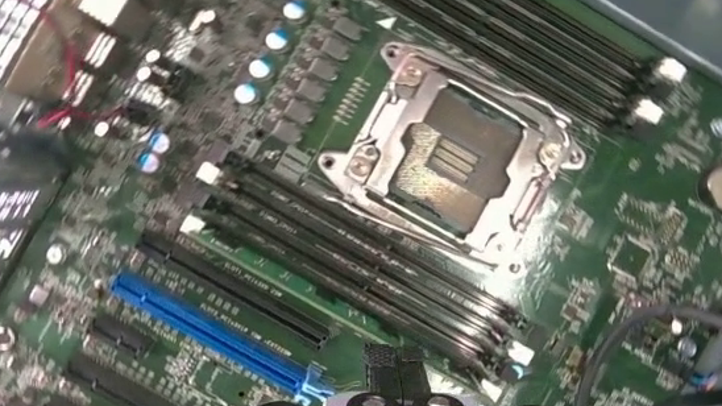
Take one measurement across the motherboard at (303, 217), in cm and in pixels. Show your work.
Real span ≈ 26.2 cm
Opposite edges: (46, 129), (613, 324)
Span in pixels = √((613 - 46)² + (324 - 129)²) = 600 px
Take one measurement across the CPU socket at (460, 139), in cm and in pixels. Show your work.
Real span ≈ 7.6 cm
Opposite edges: (417, 237), (487, 80)
Span in pixels = √((487 - 417)² + (237 - 80)²) = 172 px
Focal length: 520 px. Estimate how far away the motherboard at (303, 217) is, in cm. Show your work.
Depth = focal length × real span / span in pixels = 520 × 26.2 / 600 = 22.7 cm
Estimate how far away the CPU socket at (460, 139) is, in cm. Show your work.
Depth = focal length × real span / span in pixels = 520 × 7.6 / 172 = 23.0 cm
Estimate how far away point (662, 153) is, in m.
0.234
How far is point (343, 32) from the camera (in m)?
0.222
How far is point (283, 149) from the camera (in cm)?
22.7
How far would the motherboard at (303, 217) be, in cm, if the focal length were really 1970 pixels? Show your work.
Depth = focal length × real span / span in pixels = 1970 × 26.2 / 600 = 86.0 cm
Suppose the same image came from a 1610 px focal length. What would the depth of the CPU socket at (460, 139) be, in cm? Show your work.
Depth = focal length × real span / span in pixels = 1610 × 7.6 / 172 = 71.1 cm
